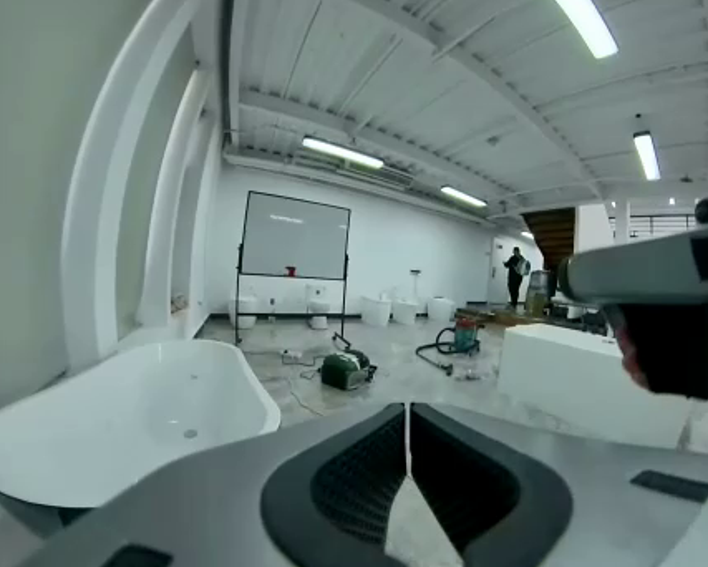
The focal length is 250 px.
larger camera distance the surface at (431, 206) or the surface at (433, 110) = surface at (431, 206)
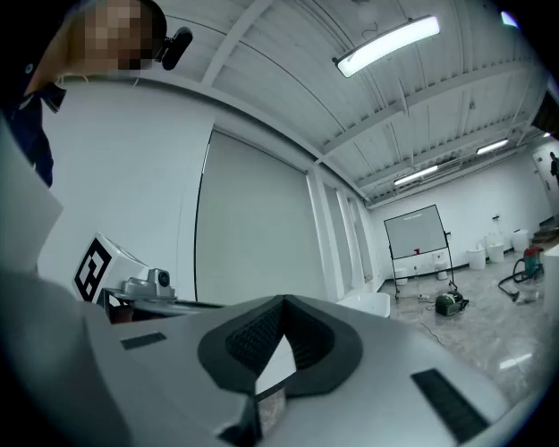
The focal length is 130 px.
larger camera distance the surface at (315, 128) or the surface at (351, 301) = surface at (315, 128)
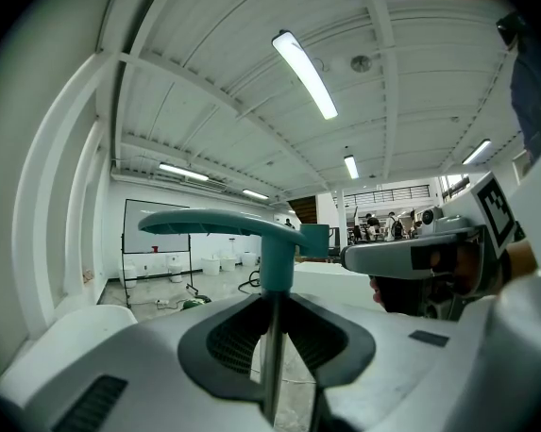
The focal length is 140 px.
larger camera distance the surface at (353, 158) or the surface at (272, 110) = surface at (353, 158)
